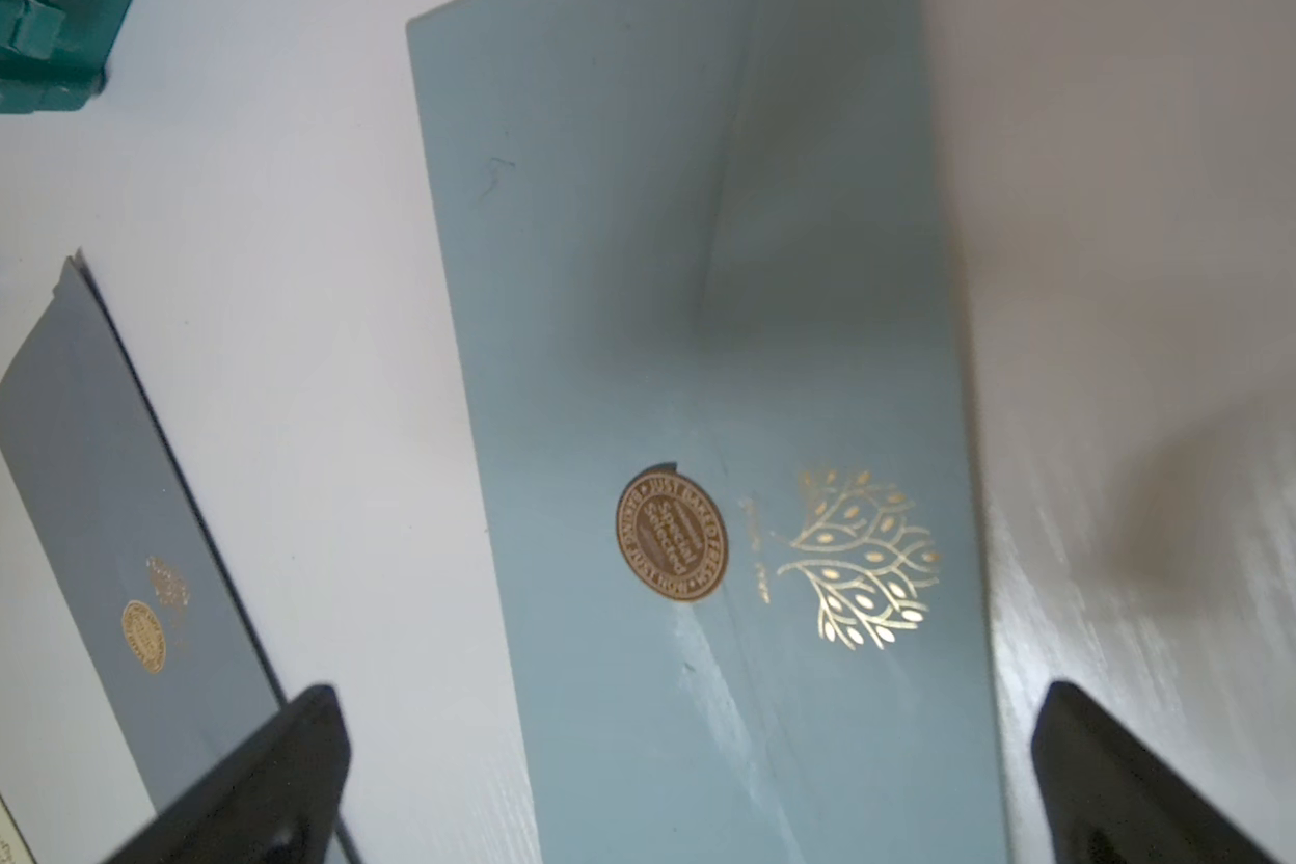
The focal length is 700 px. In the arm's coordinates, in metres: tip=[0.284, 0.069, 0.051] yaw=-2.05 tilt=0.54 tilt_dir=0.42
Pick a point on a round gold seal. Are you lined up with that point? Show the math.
Round gold seal: pixel (668, 516)
Spot straight below the gripper: (786, 578)
Error right in the picture ≈ -0.026 m
Error up in the picture ≈ 0.007 m
Picture right, in the arm's axes = (cos(yaw), sin(yaw)) = (cos(-2.05), sin(-2.05)) = (-0.461, -0.887)
Picture up, in the arm's axes = (-sin(yaw), cos(yaw)) = (0.887, -0.461)
Move = error right × picture right + error up × picture up = -0.026 × (-0.461, -0.887) + 0.007 × (0.887, -0.461) = (0.018, 0.020) m
Target = tip + move = (0.284, 0.069) + (0.018, 0.020) = (0.302, 0.089) m
Distance to move = √(0.018² + 0.020²) = 0.027 m
Lined up (within 0.02 m)? 0.027 ≥ 0.02, so no
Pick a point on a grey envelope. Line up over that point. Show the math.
Grey envelope: pixel (190, 685)
Spot straight below the gripper: (786, 578)
Error right in the picture ≈ -0.215 m
Error up in the picture ≈ -0.086 m
Picture right, in the arm's axes = (cos(yaw), sin(yaw)) = (cos(-2.05), sin(-2.05)) = (-0.461, -0.887)
Picture up, in the arm's axes = (-sin(yaw), cos(yaw)) = (0.887, -0.461)
Move = error right × picture right + error up × picture up = -0.215 × (-0.461, -0.887) + (-0.086) × (0.887, -0.461) = (0.023, 0.230) m
Target = tip + move = (0.284, 0.069) + (0.023, 0.230) = (0.307, 0.299) m
Distance to move = √(0.023² + 0.230²) = 0.231 m
Lined up before moving (within 0.02 m)? 0.231 ≥ 0.02, so no
